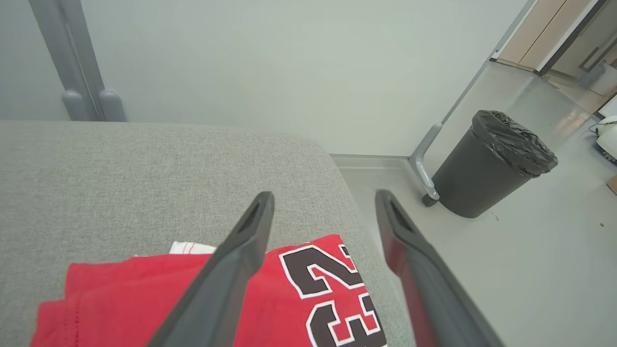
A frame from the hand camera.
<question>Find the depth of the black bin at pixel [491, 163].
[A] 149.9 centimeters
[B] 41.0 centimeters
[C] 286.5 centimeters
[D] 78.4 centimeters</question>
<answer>[D] 78.4 centimeters</answer>
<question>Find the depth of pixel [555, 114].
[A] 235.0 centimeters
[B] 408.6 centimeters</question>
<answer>[A] 235.0 centimeters</answer>
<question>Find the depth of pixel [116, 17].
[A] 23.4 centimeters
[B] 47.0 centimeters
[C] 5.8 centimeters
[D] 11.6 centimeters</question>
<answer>[B] 47.0 centimeters</answer>
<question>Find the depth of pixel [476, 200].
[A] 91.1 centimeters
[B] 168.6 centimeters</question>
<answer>[A] 91.1 centimeters</answer>
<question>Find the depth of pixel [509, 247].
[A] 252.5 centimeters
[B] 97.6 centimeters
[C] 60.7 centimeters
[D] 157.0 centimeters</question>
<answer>[B] 97.6 centimeters</answer>
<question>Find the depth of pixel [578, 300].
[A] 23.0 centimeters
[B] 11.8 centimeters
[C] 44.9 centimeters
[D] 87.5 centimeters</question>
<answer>[D] 87.5 centimeters</answer>
